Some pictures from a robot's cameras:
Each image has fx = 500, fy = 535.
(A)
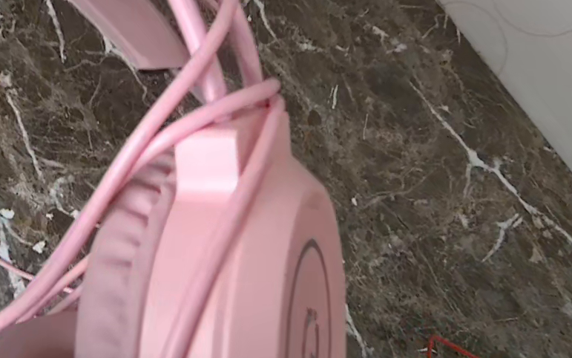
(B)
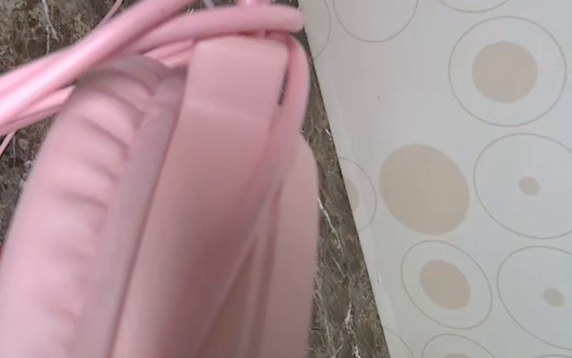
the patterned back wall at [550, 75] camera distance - 21 inches
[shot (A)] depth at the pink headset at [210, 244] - 4 inches
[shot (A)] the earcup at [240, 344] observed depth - 4 inches
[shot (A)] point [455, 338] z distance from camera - 20 inches
